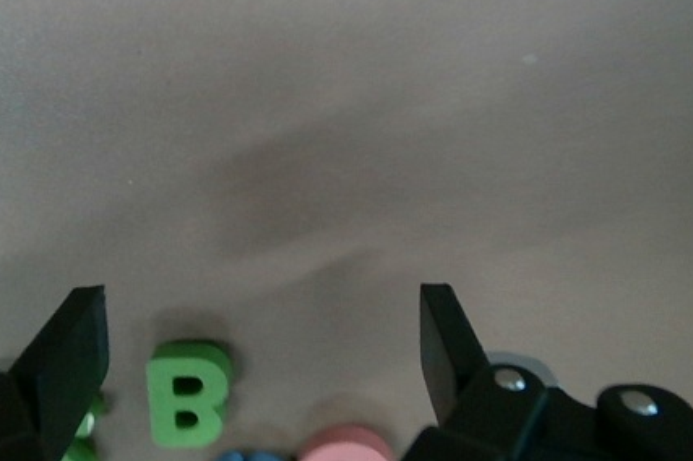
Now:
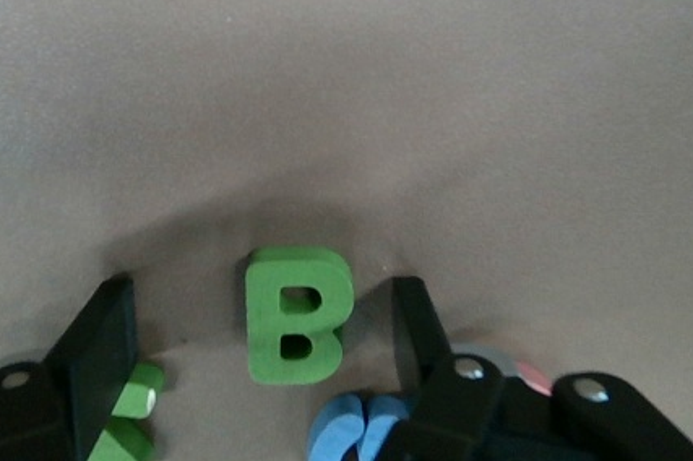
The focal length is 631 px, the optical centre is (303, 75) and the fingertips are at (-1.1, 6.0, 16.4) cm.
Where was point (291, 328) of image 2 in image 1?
[181, 406]
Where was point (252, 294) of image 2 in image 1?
[152, 381]
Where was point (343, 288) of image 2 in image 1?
[219, 378]
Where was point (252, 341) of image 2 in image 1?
[153, 415]
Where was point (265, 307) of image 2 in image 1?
[161, 390]
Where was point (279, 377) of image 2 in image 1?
[175, 442]
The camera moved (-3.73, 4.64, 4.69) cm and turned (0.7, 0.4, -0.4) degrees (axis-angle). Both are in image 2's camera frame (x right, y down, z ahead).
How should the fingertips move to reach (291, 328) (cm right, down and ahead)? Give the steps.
In image 1: (181, 406)
Lens distortion: small
Corrected for the turn = (181, 406) rotated by (-0.7, -0.4, 0.4) degrees = (173, 415)
Parallax in x = 173 - 291 = -118 px
Pixels from centre = 173 - 303 = -130 px
Depth = (focal length * move right - pixels from centre * move ahead) / parallax = (631 * (-3.73) - (-130) * 4.69) / (-118) = (-2353.63 - (-609.7)) / (-118) = -1743.93 / (-118) = 14.8 cm
Right of the camera = (x - centre x) * depth / focal length = (291 - 303) * 14.8 / 631 = -0.3 cm
Down from the camera = (y - centre y) * depth / focal length = (328 - 75) * 14.8 / 631 = 5.9 cm
Offset = (right, down, depth) - fingertips = (-0.3, 5.9, 14.8) - (-1.1, 6.0, 16.4) = (0.8, -0.1, -1.6) cm
Between the fingers? yes
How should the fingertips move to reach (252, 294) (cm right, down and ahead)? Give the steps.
In image 1: (152, 381)
Lens distortion: small
Corrected for the turn = (152, 381) rotated by (-0.7, -0.4, 0.4) degrees = (144, 390)
Parallax in x = 144 - 252 = -108 px
Pixels from centre = 144 - 303 = -159 px
Depth = (focal length * move right - pixels from centre * move ahead) / parallax = (631 * (-3.73) - (-159) * 4.69) / (-108) = (-2353.63 - (-745.71)) / (-108) = -1607.92 / (-108) = 14.9 cm
Right of the camera = (x - centre x) * depth / focal length = (252 - 303) * 14.9 / 631 = -1.2 cm
Down from the camera = (y - centre y) * depth / focal length = (294 - 75) * 14.9 / 631 = 5.2 cm
Offset = (right, down, depth) - fingertips = (-1.2, 5.2, 14.9) - (-1.1, 6.0, 16.4) = (-0.1, -0.8, -1.5) cm
Between the fingers? yes
